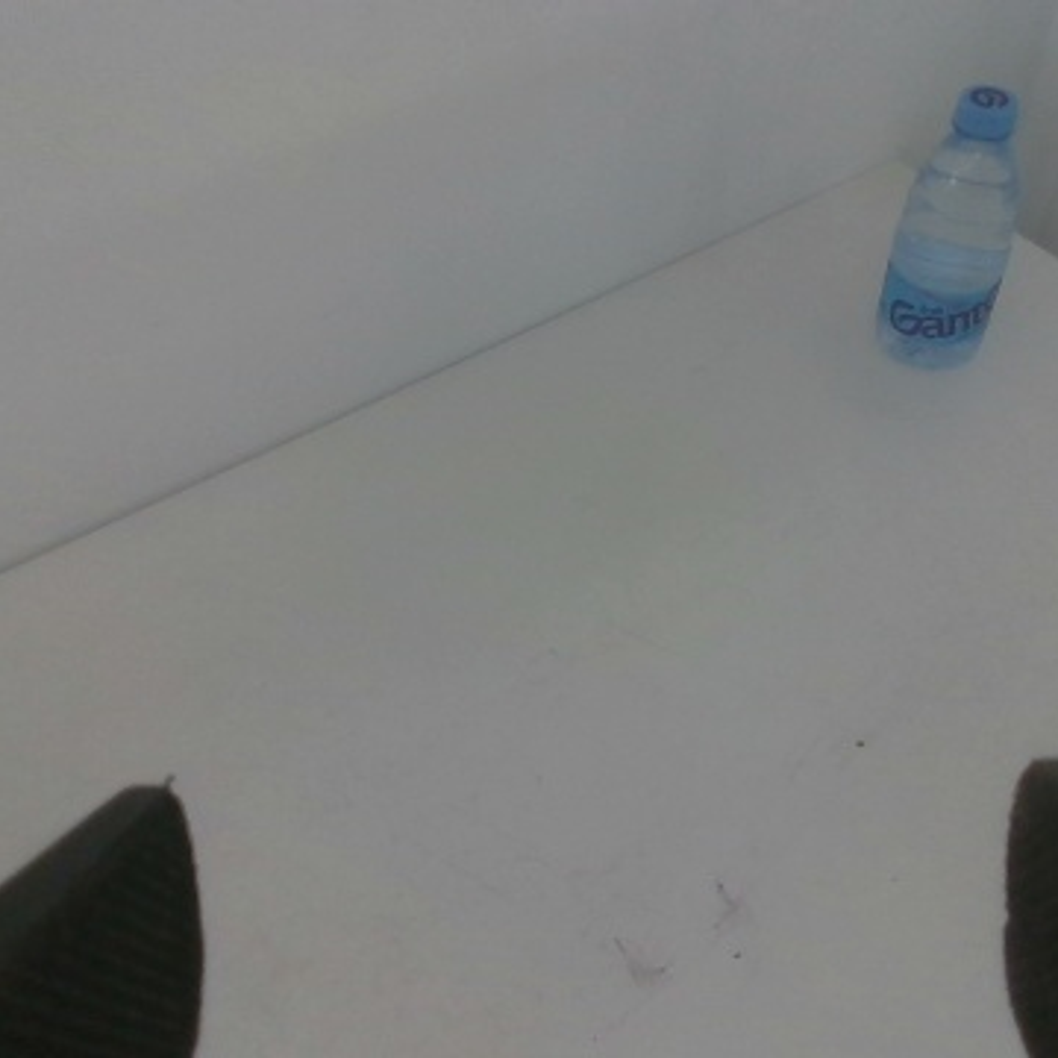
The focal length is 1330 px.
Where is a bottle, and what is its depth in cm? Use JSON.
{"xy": [953, 236], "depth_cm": 72.8}
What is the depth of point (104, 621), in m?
0.679
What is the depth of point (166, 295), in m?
0.651
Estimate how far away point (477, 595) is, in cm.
68.4
